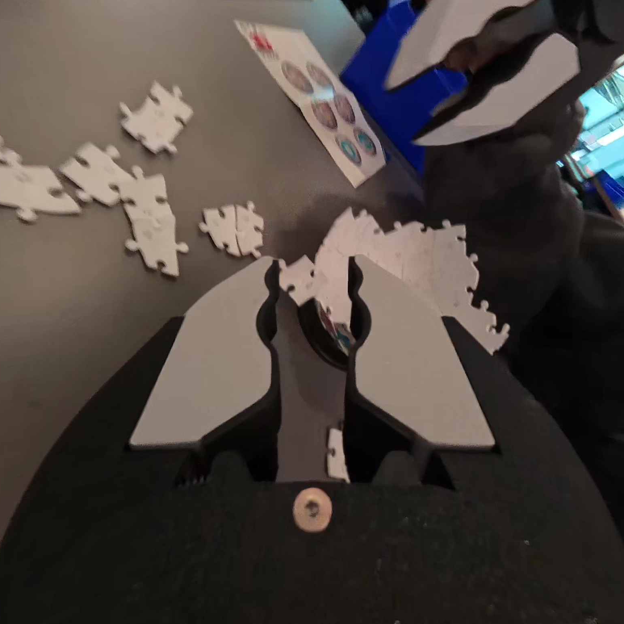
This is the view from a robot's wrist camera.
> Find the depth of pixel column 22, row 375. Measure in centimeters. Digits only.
13.7
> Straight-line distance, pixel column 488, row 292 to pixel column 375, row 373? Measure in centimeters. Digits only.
33.4
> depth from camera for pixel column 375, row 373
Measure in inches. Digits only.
3.0
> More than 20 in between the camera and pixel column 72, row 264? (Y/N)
N
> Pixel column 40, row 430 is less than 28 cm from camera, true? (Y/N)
Y
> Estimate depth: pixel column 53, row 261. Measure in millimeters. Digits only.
155
